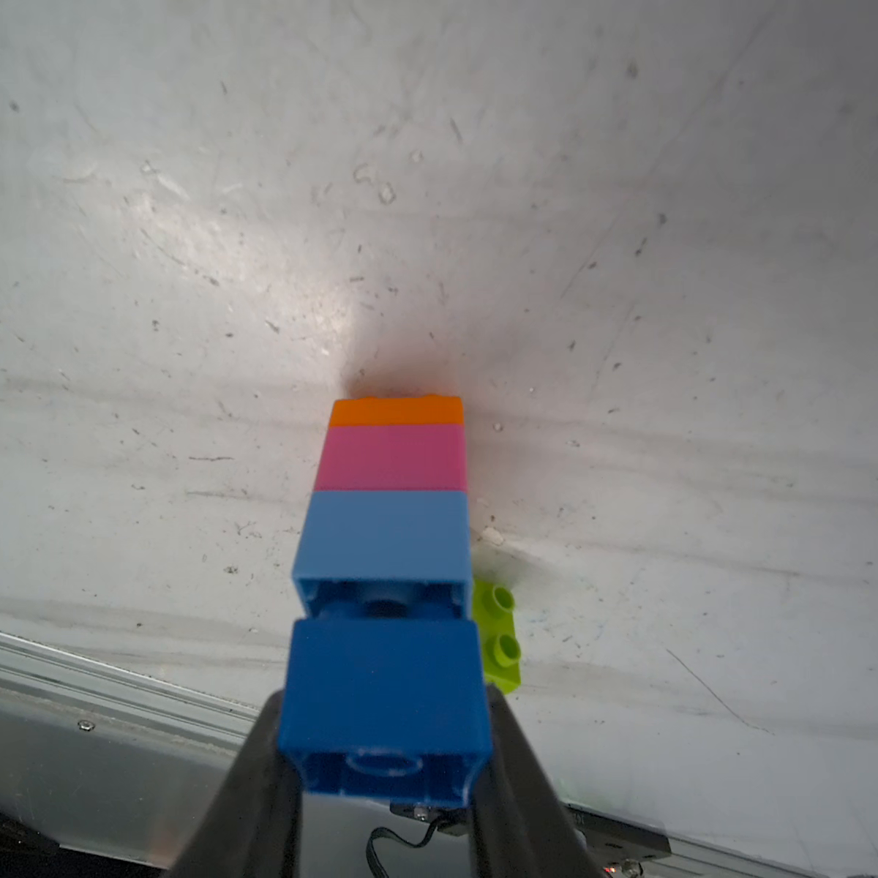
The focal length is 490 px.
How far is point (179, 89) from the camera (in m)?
0.09
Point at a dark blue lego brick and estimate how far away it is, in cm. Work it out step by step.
Pixel: (383, 723)
Endpoints: (282, 712), (487, 713)
Span in pixels = sqrt((487 - 282)^2 + (713 - 712)^2) = 205 px
True span ≈ 3.1 cm
Depth = focal length * true span / span in pixels = 490 * 3.1 / 205 = 7.4 cm
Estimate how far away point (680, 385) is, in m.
0.12
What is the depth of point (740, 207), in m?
0.09
